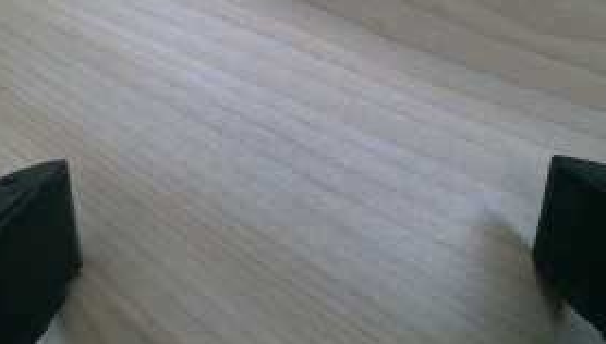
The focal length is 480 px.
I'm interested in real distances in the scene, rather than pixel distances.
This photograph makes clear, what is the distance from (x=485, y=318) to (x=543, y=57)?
0.068 meters

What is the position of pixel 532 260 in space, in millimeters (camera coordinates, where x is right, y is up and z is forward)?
(46, -18, 101)

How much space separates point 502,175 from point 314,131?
1.66 inches

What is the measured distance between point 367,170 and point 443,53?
39 mm

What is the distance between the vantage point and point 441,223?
0.102m

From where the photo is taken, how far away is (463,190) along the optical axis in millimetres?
106

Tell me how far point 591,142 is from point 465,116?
29 millimetres

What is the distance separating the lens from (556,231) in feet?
0.269

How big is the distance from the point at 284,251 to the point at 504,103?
2.50 inches

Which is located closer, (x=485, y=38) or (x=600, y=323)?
(x=600, y=323)

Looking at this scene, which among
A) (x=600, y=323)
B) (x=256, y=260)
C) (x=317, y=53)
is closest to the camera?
(x=600, y=323)

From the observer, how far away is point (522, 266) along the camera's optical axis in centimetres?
10.0

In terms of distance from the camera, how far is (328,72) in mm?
116

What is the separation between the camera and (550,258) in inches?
3.44

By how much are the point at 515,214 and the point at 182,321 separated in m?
0.072

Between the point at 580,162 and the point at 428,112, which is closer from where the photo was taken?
the point at 580,162

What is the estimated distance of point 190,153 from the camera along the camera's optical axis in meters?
0.105

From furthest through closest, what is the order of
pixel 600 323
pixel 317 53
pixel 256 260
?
1. pixel 317 53
2. pixel 256 260
3. pixel 600 323

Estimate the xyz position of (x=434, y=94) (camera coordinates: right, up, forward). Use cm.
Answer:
(3.1, 1.9, 11.5)

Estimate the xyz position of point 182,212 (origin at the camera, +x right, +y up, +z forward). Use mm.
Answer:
(-26, -8, 99)

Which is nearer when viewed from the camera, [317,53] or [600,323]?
[600,323]

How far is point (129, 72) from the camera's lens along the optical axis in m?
0.112

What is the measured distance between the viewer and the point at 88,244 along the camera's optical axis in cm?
9.5
